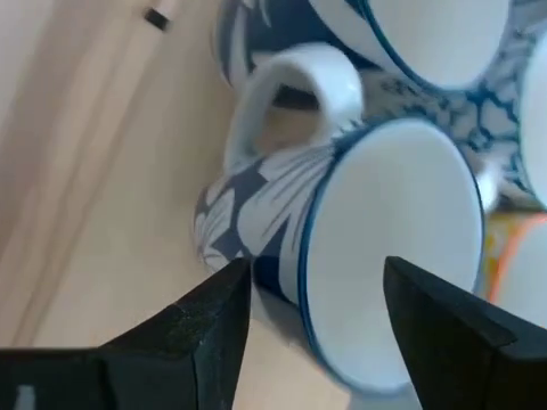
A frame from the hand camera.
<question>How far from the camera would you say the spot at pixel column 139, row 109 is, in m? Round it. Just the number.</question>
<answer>0.31</answer>
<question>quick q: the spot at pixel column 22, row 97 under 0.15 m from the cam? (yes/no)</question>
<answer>No</answer>
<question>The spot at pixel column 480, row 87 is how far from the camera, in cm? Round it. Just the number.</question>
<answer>15</answer>
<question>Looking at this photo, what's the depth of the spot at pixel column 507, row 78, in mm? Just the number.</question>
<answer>145</answer>
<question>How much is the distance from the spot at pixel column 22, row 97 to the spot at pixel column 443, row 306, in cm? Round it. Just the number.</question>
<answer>30</answer>
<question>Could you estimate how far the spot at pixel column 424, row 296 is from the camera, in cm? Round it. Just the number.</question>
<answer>8</answer>
